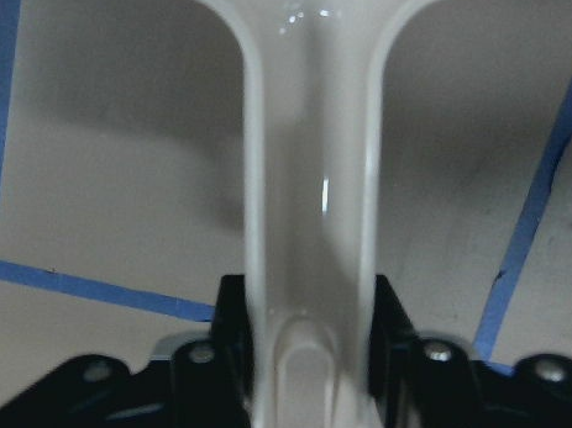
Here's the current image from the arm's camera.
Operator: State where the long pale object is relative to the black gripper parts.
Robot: Between them
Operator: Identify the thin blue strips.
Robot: They look like lines of tape stuck to the flat surface.
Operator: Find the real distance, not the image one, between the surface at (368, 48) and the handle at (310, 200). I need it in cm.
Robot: The real-world distance between the surface at (368, 48) and the handle at (310, 200) is approximately 4.5 centimeters.
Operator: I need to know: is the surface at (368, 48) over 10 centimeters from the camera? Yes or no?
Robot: Yes.
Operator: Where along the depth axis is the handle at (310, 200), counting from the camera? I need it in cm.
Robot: The distance between the camera and the handle at (310, 200) comes out to 16.2 centimeters.
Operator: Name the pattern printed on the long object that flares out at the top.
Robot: It has no printed pattern; it's plain white.
